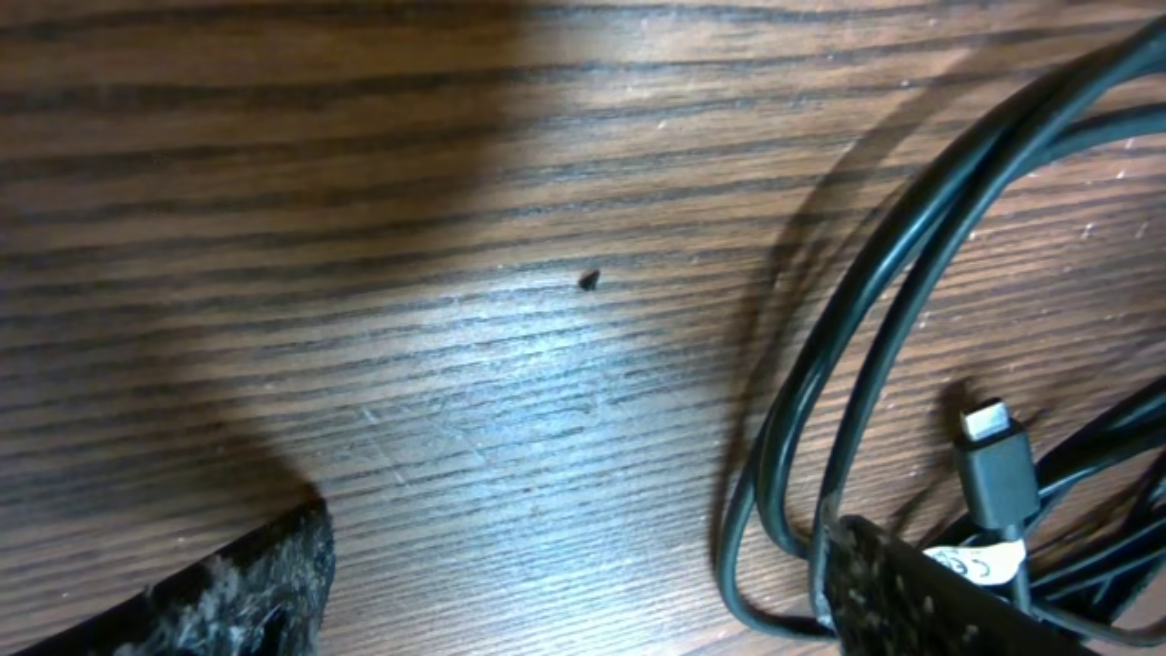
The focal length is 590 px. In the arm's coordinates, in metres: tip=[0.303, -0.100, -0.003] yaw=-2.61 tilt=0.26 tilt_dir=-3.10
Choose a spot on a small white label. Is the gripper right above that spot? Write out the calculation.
Small white label: at (986, 565)
Going straight down, the gripper lands at: (564, 484)
Gap right in the image ≈ 0.096 m
Gap up in the image ≈ -0.039 m
Image right, in the arm's axes = (cos(yaw), sin(yaw)) = (cos(-2.61), sin(-2.61)) = (-0.862, -0.507)
Image up, in the arm's axes = (-sin(yaw), cos(yaw)) = (0.507, -0.862)
Move = gap right * image right + gap up * image up = 0.096 * (-0.862, -0.507) + (-0.039) * (0.507, -0.862) = (-0.103, -0.015) m
Target = tip + move = (0.303, -0.100) + (-0.103, -0.015) = (0.200, -0.115) m
Length of the move = sqrt((-0.103)^2 + (-0.015)^2) = 0.104 m
Lined up (within 0.02 m)? 0.104 >= 0.02, so no
